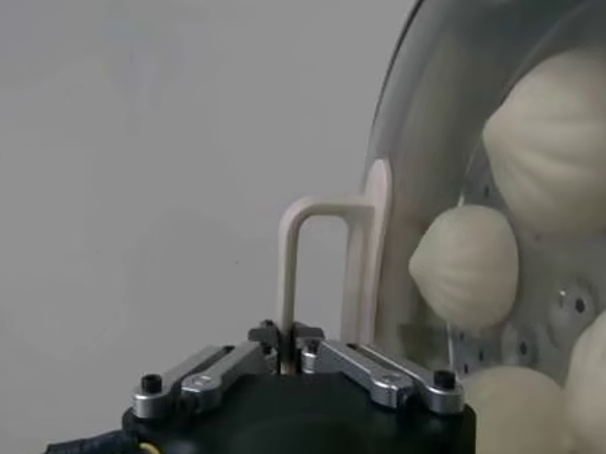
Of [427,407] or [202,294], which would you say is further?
[202,294]

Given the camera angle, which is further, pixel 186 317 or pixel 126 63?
pixel 186 317

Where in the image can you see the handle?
(290, 266)

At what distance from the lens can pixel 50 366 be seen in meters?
0.514

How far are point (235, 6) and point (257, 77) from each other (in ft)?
0.258

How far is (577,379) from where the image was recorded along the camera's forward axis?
14.5cm

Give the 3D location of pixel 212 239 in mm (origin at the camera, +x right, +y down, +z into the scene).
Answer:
(-107, 15, 512)

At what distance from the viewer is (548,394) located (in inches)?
8.24

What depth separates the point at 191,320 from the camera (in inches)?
20.64

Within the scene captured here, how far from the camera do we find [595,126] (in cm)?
17.1

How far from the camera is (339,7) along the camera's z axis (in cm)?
48.7

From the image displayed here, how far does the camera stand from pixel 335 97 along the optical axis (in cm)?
50.1

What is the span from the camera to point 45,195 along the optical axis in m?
0.483

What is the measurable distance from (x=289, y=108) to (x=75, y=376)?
416mm

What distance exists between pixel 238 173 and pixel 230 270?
114 millimetres

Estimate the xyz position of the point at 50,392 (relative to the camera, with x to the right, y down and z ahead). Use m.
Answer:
(-0.316, 0.207, 0.520)

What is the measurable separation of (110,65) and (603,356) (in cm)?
49.9

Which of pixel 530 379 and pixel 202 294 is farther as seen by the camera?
pixel 202 294
